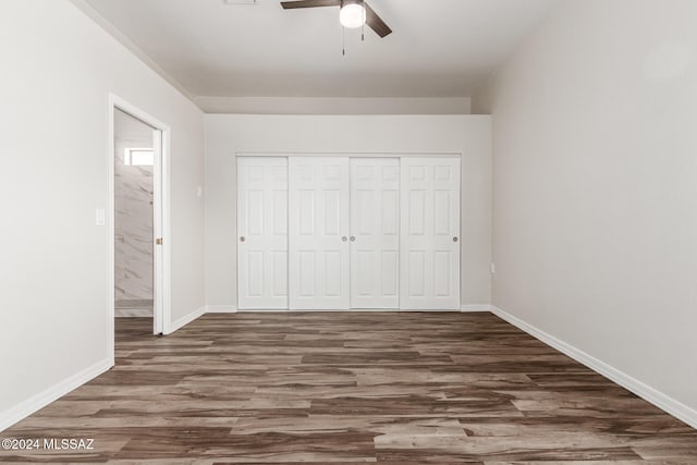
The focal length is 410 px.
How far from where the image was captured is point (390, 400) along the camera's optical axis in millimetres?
2570

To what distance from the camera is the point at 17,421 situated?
7.52ft

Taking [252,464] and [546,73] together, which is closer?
[252,464]

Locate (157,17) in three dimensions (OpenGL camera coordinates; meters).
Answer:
(-1.80, 2.02, -3.81)

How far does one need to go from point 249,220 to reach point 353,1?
3226 millimetres

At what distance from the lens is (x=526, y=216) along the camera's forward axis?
436 centimetres

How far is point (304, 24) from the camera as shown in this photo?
12.9 feet

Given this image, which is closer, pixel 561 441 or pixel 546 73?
pixel 561 441

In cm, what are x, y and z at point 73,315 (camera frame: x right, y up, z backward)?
(-193, -58, -284)

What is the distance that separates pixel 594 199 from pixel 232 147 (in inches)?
167

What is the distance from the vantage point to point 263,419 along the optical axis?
231 cm

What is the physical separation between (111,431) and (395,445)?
1.52 metres

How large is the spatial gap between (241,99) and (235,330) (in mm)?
3487

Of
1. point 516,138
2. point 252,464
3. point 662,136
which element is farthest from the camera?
point 516,138

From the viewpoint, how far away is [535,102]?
415 cm

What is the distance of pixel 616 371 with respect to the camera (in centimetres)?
286

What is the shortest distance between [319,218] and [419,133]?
177 cm

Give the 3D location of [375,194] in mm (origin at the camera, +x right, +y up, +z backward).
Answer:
(364, 520, -5535)

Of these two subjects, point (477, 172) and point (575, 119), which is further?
point (477, 172)

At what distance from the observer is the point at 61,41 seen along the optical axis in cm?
272

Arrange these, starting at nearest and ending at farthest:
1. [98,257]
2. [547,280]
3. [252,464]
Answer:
[252,464] < [98,257] < [547,280]

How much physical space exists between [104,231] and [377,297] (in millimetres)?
3428

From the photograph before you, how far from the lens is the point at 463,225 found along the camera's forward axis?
17.9 feet
